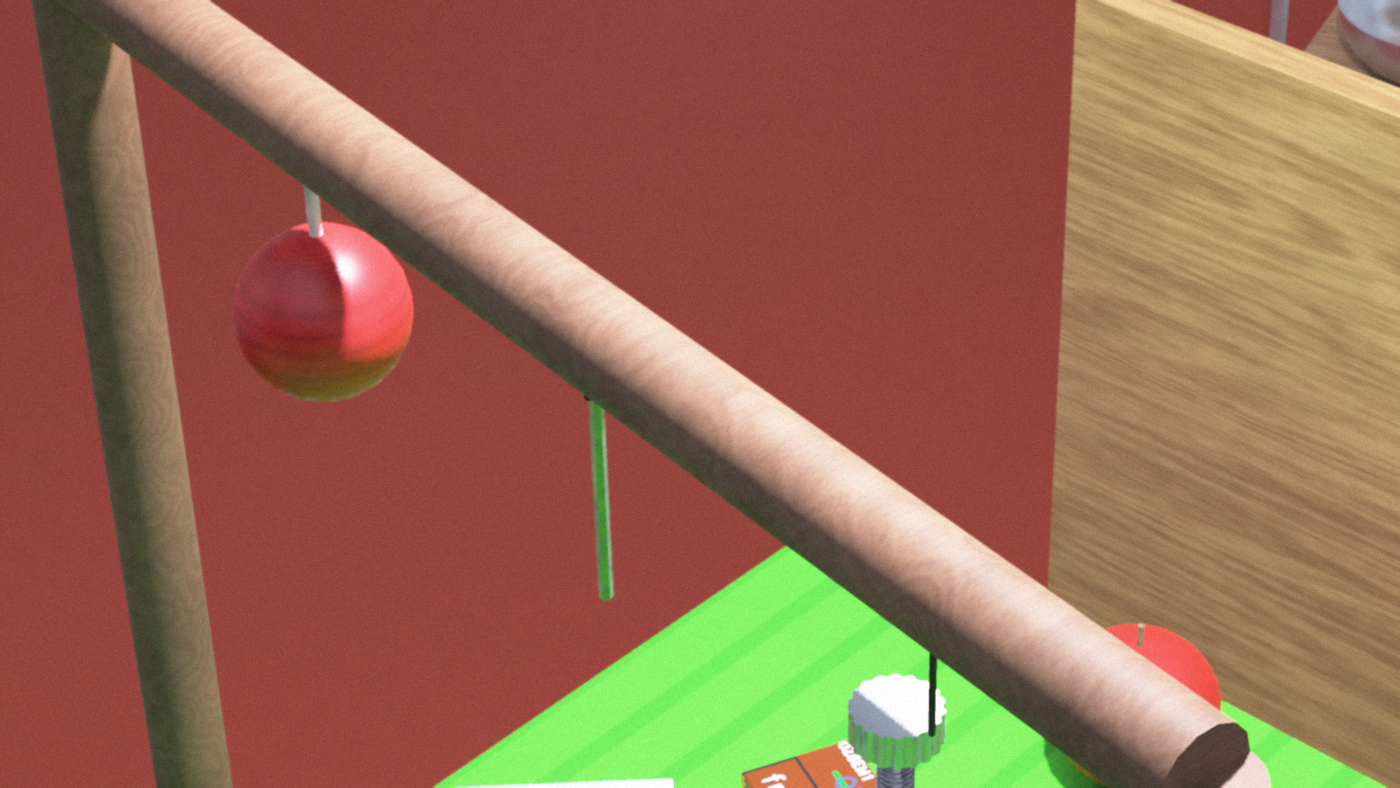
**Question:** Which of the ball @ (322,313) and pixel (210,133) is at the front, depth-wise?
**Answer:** ball @ (322,313)

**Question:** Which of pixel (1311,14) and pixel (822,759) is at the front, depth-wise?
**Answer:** pixel (822,759)

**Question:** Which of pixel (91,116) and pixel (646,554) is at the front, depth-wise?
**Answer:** pixel (91,116)

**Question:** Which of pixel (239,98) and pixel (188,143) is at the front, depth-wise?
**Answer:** pixel (239,98)

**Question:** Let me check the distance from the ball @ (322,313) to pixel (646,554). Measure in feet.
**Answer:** 6.1

